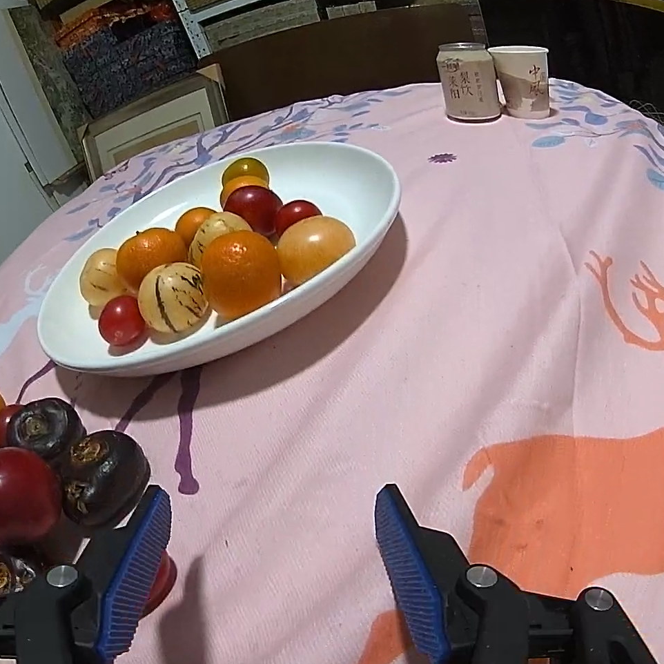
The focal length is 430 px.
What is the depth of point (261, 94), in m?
1.155
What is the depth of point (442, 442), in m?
0.140
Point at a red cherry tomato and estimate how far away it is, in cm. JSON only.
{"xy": [13, 486], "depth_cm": 13.6}
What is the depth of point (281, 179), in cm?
32.2
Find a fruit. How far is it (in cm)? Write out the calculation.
Location: (239, 262)
Endpoints: (203, 282), (278, 265)
Size in pixels = sqrt((278 - 203)^2 + (282 - 265)^2) = 77 px
Real size ≈ 3.6 cm
Distance from the camera = focal length * real size / size in pixels = 430 * 3.6 / 77 = 20.1 cm
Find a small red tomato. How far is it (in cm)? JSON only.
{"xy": [120, 318], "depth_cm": 22.5}
